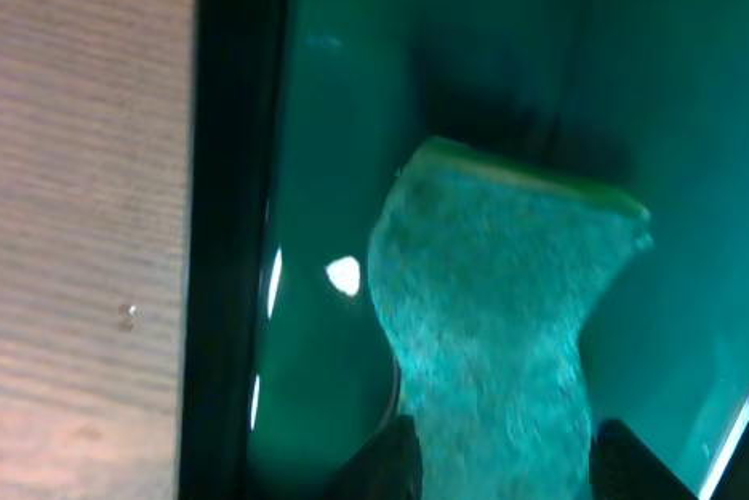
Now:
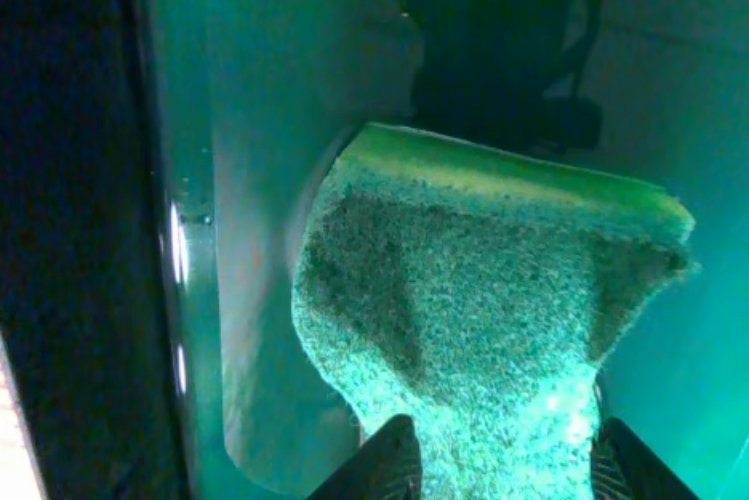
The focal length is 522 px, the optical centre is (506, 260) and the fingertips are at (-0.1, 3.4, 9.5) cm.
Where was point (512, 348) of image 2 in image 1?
[525, 294]
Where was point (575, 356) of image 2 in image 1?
[566, 306]
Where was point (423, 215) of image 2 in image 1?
[471, 193]
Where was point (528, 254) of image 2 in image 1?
[539, 223]
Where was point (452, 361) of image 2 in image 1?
[481, 301]
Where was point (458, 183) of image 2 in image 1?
[489, 175]
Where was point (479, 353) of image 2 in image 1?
[501, 295]
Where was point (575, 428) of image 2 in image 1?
[562, 370]
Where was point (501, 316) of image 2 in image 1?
[518, 269]
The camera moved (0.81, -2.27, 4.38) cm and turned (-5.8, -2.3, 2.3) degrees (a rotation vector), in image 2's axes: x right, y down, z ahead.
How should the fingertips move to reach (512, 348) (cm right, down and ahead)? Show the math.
In image 1: (525, 294)
Lens distortion: small
Corrected for the turn = (525, 294) rotated by (5.8, 2.3, -2.3) degrees = (546, 240)
Parallax in y = 240 - 348 = -108 px
Pixels from centre = 240 - 260 = -20 px
Depth = (focal length * move down - pixels from centre * move ahead) / parallax = (522 * (-2.27) - (-20) * 4.38) / (-108) = (-1184.94 - (-87.6)) / (-108) = -1097.34 / (-108) = 10.2 cm
Right of the camera = (x - centre x) * depth / focal length = (512 - 506) * 10.2 / 522 = 0.1 cm
Down from the camera = (y - centre y) * depth / focal length = (348 - 260) * 10.2 / 522 = 1.7 cm
Offset = (right, down, depth) - fingertips = (0.1, 1.7, 10.2) - (-0.1, 3.4, 9.5) = (0.2, -1.7, 0.7) cm
Between the fingers? maybe
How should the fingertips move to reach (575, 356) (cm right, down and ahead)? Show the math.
In image 1: (566, 306)
Lens distortion: small
Corrected for the turn = (566, 306) rotated by (5.8, 2.3, -2.3) degrees = (588, 250)
Parallax in y = 250 - 356 = -106 px
Pixels from centre = 250 - 260 = -10 px
Depth = (focal length * move down - pixels from centre * move ahead) / parallax = (522 * (-2.27) - (-10) * 4.38) / (-106) = (-1184.94 - (-43.8)) / (-106) = -1141.14 / (-106) = 10.8 cm
Right of the camera = (x - centre x) * depth / focal length = (575 - 506) * 10.8 / 522 = 1.4 cm
Down from the camera = (y - centre y) * depth / focal length = (356 - 260) * 10.8 / 522 = 2.0 cm
Offset = (right, down, depth) - fingertips = (1.4, 2.0, 10.8) - (-0.1, 3.4, 9.5) = (1.5, -1.4, 1.3) cm
Between the fingers? no
